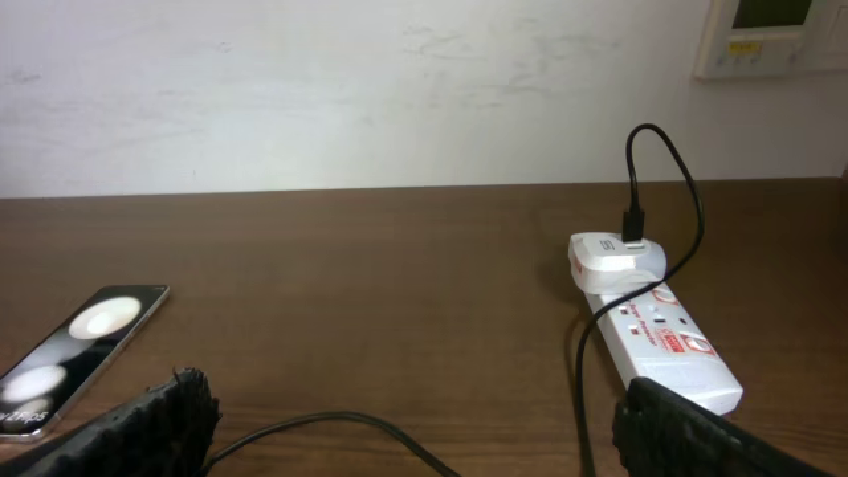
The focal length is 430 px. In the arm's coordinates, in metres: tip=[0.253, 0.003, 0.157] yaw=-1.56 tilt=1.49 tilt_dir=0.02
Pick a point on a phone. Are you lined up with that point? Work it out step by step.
Phone: pixel (45, 382)
Going straight down, the gripper lands: below the picture
Gap right in the picture ≈ -0.292 m
Gap up in the picture ≈ 0.157 m
Picture right, in the arm's axes = (cos(yaw), sin(yaw)) = (cos(-1.56), sin(-1.56)) = (0.011, -1.000)
Picture up, in the arm's axes = (-sin(yaw), cos(yaw)) = (1.000, 0.011)
Move = gap right * picture right + gap up * picture up = -0.292 * (0.011, -1.000) + 0.157 * (1.000, 0.011) = (0.154, 0.294) m
Target = tip + move = (0.253, 0.003) + (0.154, 0.294) = (0.407, 0.297) m
Distance to move = sqrt(0.154^2 + 0.294^2) = 0.332 m
Lined up (within 0.02 m)? 0.332 >= 0.02, so no
